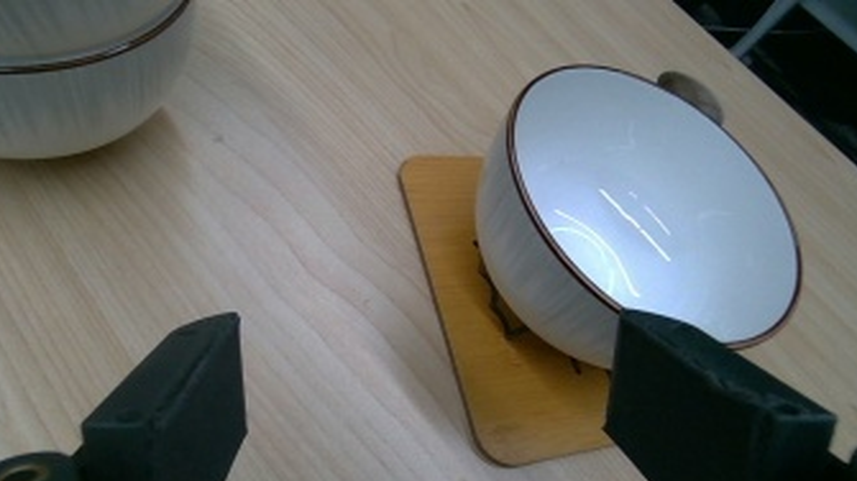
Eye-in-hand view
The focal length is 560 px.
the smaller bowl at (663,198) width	111 millimetres
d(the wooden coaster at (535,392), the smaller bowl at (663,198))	98 millimetres
